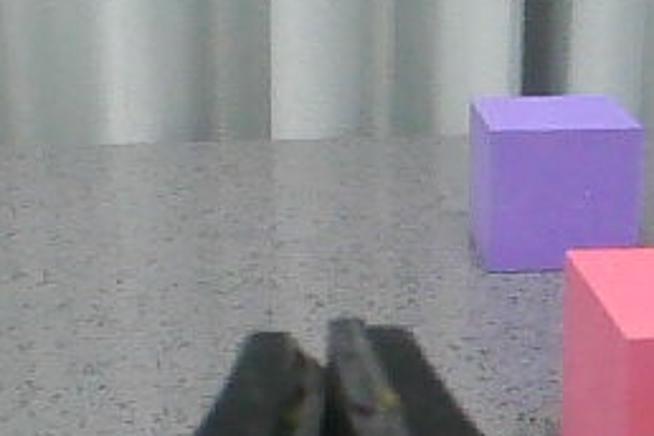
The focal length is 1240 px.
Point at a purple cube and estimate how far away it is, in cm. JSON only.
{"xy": [553, 158], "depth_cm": 49.2}
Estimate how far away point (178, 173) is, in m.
0.653
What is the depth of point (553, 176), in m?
0.493
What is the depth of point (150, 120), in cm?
71.5
